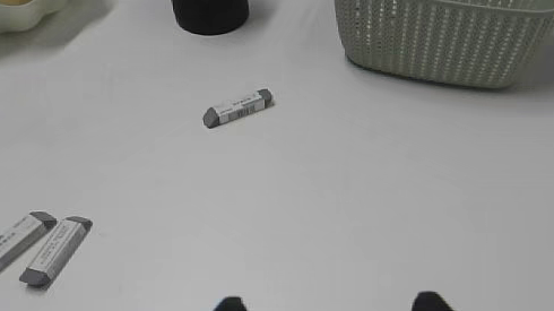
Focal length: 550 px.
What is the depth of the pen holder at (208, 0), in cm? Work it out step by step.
Actual span ≈ 7.5 cm
Opposite edges: (173, 3), (248, 3)
Span in pixels = 248 − 173 = 75 px
Depth = focal length × actual span / span in pixels = 550 × 7.5 / 75 = 55.0 cm
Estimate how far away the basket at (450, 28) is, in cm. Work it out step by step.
Actual span ≈ 18.6 cm
Opposite edges: (339, 30), (550, 30)
Span in pixels = 550 − 339 = 211 px
Depth = focal length × actual span / span in pixels = 550 × 18.6 / 211 = 48.5 cm
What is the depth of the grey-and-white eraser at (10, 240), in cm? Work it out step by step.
Actual span ≈ 1.9 cm
Opposite edges: (4, 233), (21, 254)
Span in pixels = √((21 − 4)² + (254 − 233)²) = 27 px
Depth = focal length × actual span / span in pixels = 550 × 1.9 / 27 = 38.7 cm
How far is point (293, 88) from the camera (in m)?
0.52
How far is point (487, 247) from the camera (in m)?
0.41
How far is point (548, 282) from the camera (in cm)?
39.7
